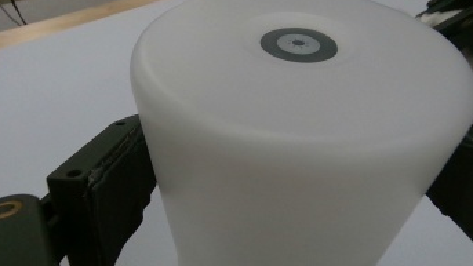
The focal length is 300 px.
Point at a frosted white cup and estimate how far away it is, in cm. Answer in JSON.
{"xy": [302, 146], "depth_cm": 4.7}
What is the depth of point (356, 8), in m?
0.083
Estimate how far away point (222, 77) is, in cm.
5.8
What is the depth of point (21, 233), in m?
0.055
